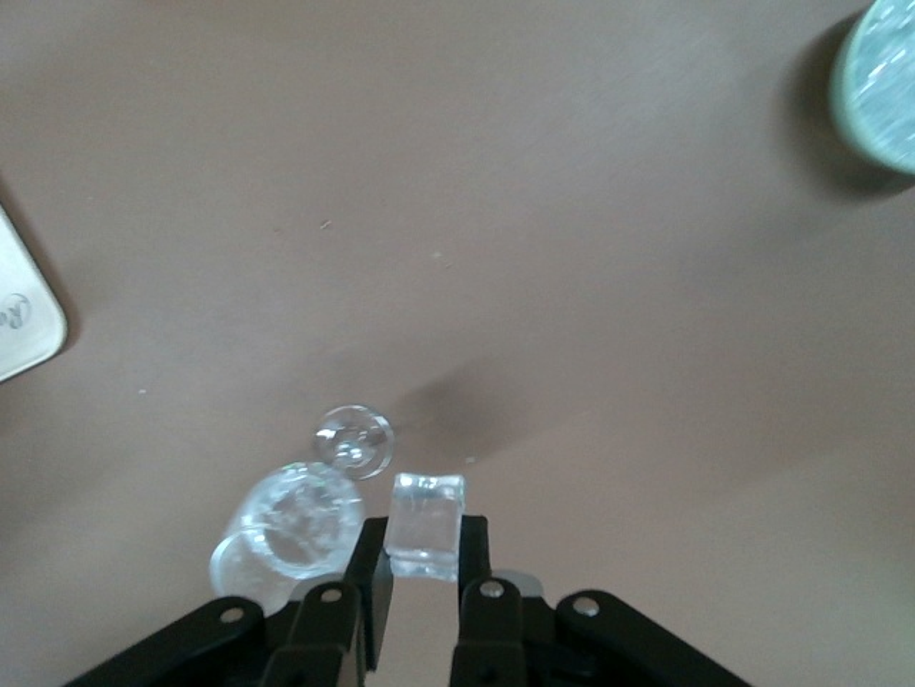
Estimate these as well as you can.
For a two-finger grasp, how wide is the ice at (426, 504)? about 1.9 cm
